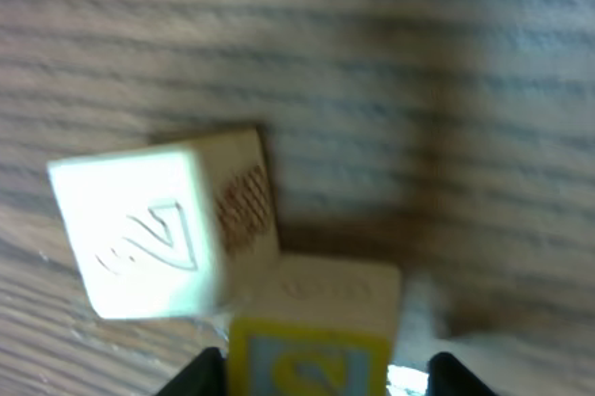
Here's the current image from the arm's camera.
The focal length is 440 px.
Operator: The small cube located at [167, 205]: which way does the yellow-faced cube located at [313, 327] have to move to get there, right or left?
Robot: left
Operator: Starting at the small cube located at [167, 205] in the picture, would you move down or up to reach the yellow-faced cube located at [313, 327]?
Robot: down
